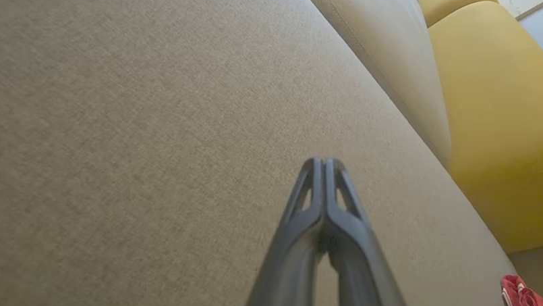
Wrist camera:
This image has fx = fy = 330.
Input: As seen in the photo, which lies farther from the camera: the spot at (387, 15) or the spot at (313, 20)?
1: the spot at (313, 20)
2: the spot at (387, 15)
Output: 2: the spot at (387, 15)
Input: i need the depth for the spot at (226, 26)
1: 5.8 cm
2: 12.1 cm
3: 25.3 cm
4: 52.8 cm
Output: 3: 25.3 cm
Input: depth from camera for the spot at (537, 159)
1: 137.6 cm
2: 96.4 cm
3: 67.5 cm
Output: 3: 67.5 cm
Input: Report the depth value at the spot at (20, 246).
1: 13.4 cm
2: 26.2 cm
Output: 1: 13.4 cm
Input: Depth-wise, which is further back, the spot at (313, 83) or the spot at (492, 177)?
1: the spot at (313, 83)
2: the spot at (492, 177)
Output: 2: the spot at (492, 177)
